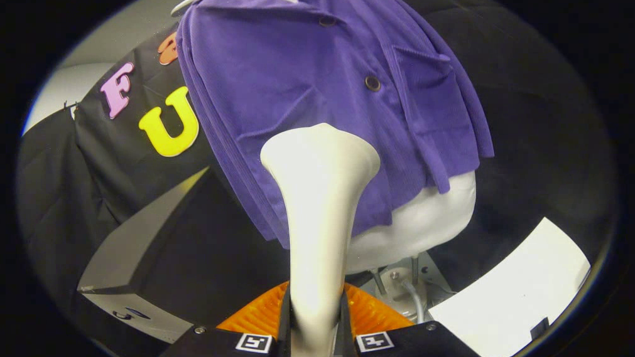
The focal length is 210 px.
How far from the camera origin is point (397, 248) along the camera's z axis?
1.019 ft

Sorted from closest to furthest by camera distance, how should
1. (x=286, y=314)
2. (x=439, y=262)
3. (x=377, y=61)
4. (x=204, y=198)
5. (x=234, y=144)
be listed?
(x=286, y=314)
(x=377, y=61)
(x=234, y=144)
(x=204, y=198)
(x=439, y=262)

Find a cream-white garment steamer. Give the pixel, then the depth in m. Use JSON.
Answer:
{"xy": [316, 227], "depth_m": 0.118}

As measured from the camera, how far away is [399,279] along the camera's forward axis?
2.636 ft

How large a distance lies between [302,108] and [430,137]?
158mm

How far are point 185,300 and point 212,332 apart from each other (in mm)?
154

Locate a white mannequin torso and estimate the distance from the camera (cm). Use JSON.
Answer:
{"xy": [420, 227], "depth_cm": 28.5}

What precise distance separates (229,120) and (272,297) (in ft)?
0.749

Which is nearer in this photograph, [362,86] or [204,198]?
[362,86]

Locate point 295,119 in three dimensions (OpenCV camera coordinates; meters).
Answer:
(-0.025, -0.080, 0.232)

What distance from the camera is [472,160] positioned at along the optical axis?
24.0cm

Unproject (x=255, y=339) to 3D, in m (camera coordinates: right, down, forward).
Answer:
(-0.026, 0.075, 0.056)

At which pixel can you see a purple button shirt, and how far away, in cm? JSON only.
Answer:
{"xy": [307, 88], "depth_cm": 22.6}

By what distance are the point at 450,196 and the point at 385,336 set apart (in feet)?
0.872

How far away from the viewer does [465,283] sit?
2.339ft

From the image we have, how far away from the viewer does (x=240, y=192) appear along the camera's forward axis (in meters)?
0.313

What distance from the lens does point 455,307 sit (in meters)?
0.310

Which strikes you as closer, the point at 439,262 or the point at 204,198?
the point at 204,198

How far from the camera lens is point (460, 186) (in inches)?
10.02

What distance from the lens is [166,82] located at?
644 millimetres

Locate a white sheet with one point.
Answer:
(514, 295)
